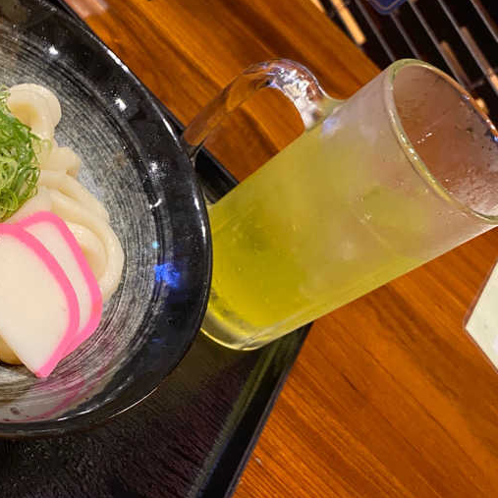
Input: Would you mind estimating how wide the glass mug handle is?
Output: approx. 1.4 inches
Input: What depth does the camera see the glass mug handle at?
Output: approx. 20.3 inches
